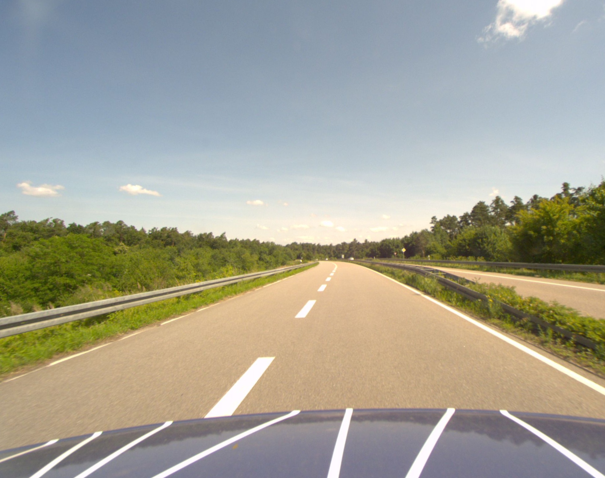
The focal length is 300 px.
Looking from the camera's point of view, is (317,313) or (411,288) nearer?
(317,313)

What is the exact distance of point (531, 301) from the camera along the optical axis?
838 cm

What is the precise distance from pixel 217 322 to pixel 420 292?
25.7 ft

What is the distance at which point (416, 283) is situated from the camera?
1391cm

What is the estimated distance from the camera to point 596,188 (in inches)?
549

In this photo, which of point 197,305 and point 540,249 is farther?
point 540,249

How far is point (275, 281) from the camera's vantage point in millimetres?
20781

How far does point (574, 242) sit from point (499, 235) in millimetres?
56978

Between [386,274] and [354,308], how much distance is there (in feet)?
46.4

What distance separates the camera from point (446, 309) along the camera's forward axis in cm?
816

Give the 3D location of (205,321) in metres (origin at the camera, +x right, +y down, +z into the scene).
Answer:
(-2.60, 2.34, 8.82)

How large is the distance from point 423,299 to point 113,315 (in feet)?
29.1

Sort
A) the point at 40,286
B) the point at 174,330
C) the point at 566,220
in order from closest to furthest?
the point at 174,330 < the point at 566,220 < the point at 40,286

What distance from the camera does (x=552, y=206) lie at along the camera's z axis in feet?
59.9

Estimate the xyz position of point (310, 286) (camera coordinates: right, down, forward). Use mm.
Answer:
(592, 2744, 17339)

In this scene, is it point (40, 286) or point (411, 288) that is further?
point (40, 286)

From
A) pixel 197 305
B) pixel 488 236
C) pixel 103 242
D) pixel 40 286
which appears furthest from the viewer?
pixel 488 236

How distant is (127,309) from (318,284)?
11190 millimetres

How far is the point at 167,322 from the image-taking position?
8.74 meters

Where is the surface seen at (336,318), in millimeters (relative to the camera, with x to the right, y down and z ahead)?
(966, 2142, 7886)

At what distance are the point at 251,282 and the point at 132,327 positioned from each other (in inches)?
414

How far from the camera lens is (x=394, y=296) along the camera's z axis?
11312 mm

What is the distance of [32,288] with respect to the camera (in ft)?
126
